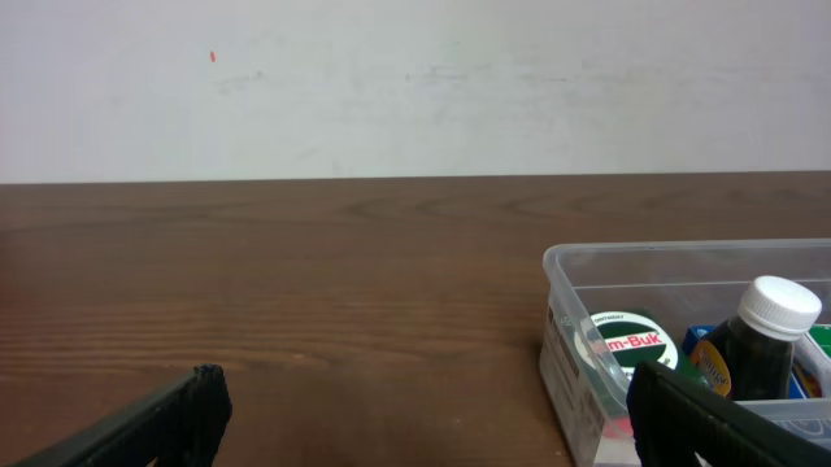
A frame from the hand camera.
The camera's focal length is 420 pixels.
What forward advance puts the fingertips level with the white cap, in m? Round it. 0.10 meters
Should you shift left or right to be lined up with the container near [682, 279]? Right
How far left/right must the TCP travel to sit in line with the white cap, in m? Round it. Right: 0.18 meters
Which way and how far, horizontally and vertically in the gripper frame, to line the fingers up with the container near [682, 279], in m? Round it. Right: 0.19 meters, down: 0.09 meters
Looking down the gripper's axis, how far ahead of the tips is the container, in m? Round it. 0.18 meters
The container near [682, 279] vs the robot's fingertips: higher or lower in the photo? Higher
